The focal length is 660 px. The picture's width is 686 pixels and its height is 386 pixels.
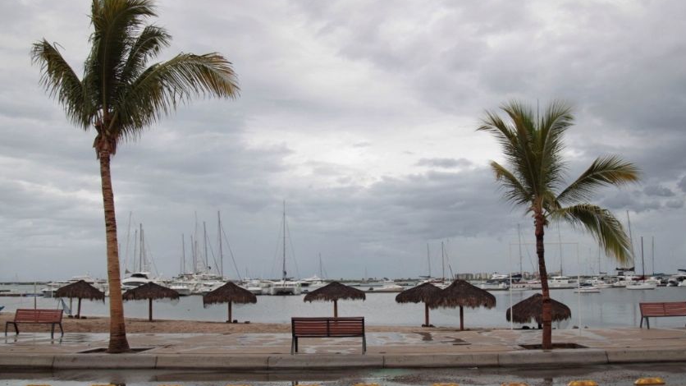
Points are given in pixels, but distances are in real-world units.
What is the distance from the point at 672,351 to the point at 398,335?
8.59 m

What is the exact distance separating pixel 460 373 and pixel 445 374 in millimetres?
346

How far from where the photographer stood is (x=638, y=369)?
1307 centimetres

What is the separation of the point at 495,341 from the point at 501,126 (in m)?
5.95

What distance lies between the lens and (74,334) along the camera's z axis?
2133 centimetres

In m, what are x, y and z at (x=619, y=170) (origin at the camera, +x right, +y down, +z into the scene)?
(6.39, -0.52, 15.28)

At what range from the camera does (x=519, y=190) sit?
16.1m

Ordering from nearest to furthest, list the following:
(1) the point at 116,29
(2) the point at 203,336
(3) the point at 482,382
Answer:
1. (3) the point at 482,382
2. (1) the point at 116,29
3. (2) the point at 203,336

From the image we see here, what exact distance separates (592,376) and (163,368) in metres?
8.42

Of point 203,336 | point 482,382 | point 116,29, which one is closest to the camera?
point 482,382

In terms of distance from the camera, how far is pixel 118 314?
1485 centimetres

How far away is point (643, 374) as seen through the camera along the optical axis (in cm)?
1252

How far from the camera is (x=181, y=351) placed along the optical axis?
15.1 m

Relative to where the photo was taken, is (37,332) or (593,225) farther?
(37,332)

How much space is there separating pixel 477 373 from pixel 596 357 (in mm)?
2998

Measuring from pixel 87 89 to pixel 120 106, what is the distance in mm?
796

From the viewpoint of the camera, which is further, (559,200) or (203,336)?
(203,336)

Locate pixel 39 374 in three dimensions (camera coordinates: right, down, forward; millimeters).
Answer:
(-6027, 3597, 12916)

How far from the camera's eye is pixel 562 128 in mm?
15630

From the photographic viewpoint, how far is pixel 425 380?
11.9m

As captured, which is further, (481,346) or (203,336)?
(203,336)

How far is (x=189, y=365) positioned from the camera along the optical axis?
1353 cm

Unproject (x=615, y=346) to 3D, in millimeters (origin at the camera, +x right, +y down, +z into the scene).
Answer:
(6382, 3592, 15557)
